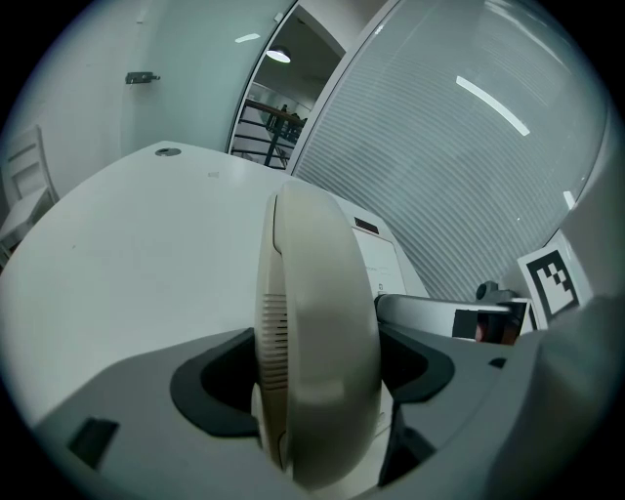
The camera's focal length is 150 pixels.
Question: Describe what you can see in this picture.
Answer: A wide-angle view shows a gripper around a curved cream plastic object above a white table, with a white chair to the left and pale, partly ridged panels behind.

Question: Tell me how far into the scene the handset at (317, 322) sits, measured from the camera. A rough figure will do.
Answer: 0.06 meters

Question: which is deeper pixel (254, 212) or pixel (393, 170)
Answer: Pixel (393, 170)

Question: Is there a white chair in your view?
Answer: Yes, there is a white chair at the left edge.

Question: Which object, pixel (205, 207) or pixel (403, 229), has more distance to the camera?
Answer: Pixel (403, 229)

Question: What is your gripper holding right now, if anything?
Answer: A curved cream plastic object

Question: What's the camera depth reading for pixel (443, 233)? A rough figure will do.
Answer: 0.41 meters

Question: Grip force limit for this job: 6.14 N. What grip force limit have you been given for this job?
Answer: 6.14 N

